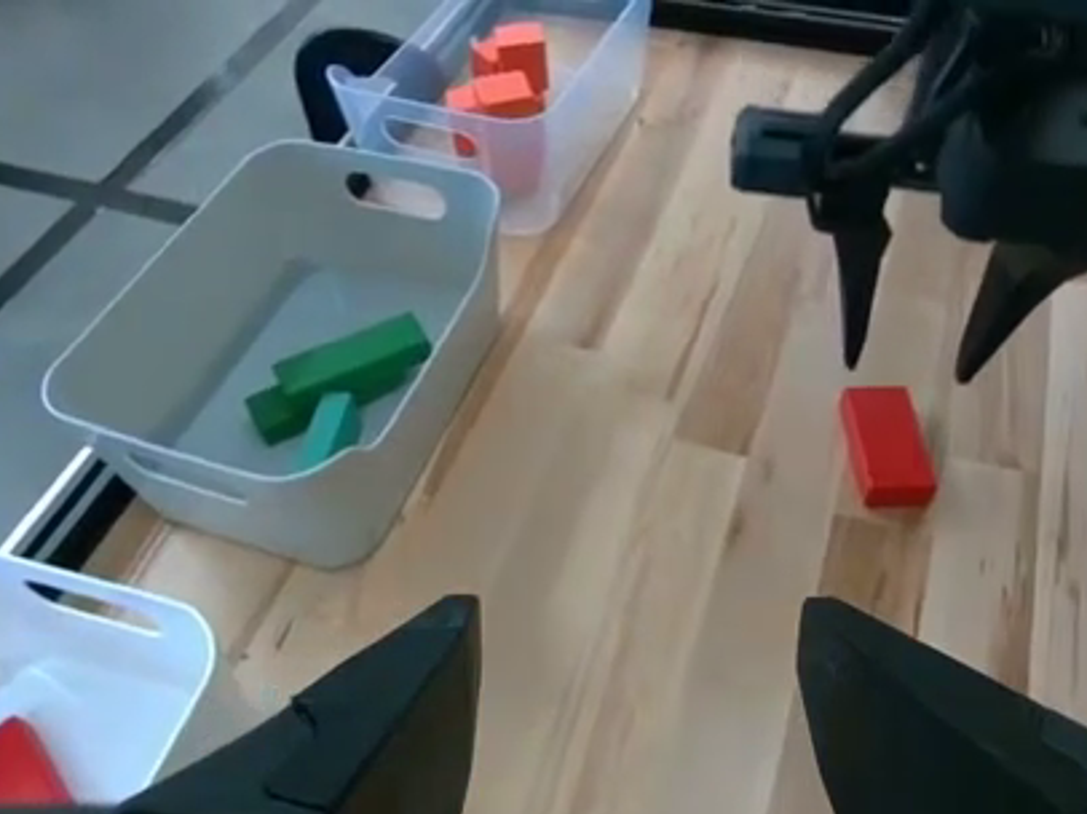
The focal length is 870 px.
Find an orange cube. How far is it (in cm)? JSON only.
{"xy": [526, 41], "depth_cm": 53.3}
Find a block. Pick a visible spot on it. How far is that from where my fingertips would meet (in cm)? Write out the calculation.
Where the fingertips would meet: pixel (656, 642), depth ≈ 11.0 cm
Block: pixel (882, 429), depth ≈ 40.6 cm
Forward = object depth − fingertip depth = 40.6 − 11.0 = 29.6 cm
Right of the fingertips ≈ 13.4 cm
Down from the fingertips ≈ -4.7 cm
Total distance = √(forward² + right² + down²) = √(29.6² + 13.4² + (-4.7)²) = 32.8 cm
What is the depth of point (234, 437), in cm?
43.3
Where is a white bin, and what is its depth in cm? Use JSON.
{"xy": [293, 263], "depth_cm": 48.6}
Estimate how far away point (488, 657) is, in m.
0.36
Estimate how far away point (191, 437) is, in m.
0.43
